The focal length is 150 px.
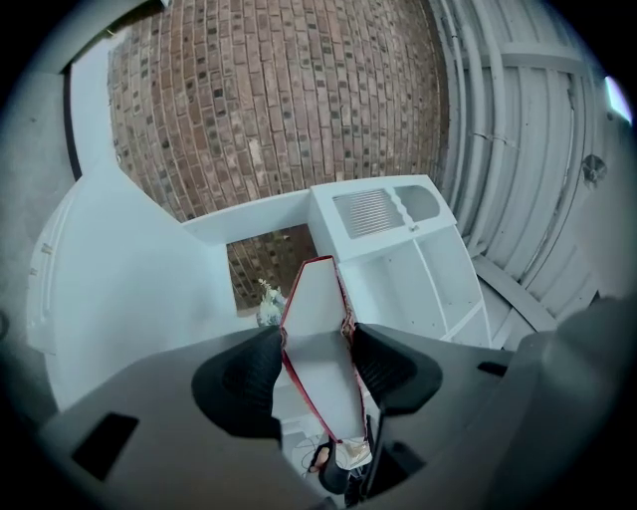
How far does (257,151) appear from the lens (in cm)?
62.7

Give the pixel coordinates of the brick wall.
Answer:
(280, 101)

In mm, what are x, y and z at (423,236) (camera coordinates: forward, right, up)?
(593, 467, 77)

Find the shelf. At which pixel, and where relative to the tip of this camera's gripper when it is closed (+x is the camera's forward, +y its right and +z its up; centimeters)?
(398, 260), offset (55.5, 37.0, 2.1)

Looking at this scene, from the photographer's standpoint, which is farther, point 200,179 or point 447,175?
point 447,175

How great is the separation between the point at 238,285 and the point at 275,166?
2.705ft

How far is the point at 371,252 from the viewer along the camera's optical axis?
50.3cm

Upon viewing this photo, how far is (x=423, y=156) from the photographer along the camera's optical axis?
93.0cm

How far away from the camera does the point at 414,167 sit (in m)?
0.960

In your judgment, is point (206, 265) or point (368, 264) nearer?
point (206, 265)

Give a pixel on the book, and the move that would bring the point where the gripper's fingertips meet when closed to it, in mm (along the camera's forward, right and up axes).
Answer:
(318, 310), offset (-13, -8, 16)

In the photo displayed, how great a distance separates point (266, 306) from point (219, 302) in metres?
0.292

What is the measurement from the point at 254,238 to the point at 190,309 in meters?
0.534

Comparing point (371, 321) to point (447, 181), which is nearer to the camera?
point (371, 321)

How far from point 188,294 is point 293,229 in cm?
64.4

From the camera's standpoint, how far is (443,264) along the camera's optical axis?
722 mm

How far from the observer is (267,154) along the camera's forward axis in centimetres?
65.1

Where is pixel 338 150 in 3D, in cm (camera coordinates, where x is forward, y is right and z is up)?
(74.8, 11.3, 57.9)

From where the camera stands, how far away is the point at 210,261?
0.637 meters

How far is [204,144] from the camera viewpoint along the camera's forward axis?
52.0 cm
